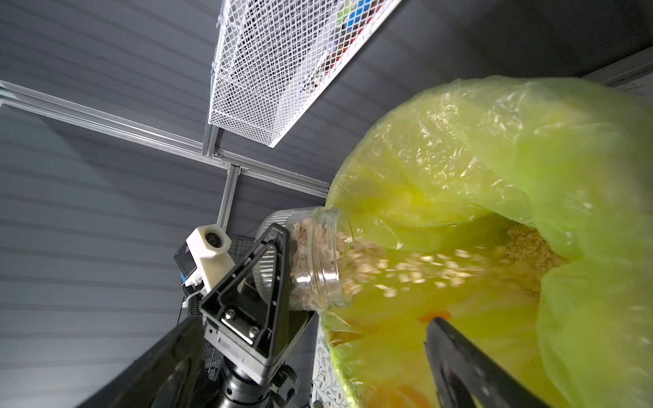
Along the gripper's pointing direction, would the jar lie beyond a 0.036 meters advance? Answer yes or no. Yes
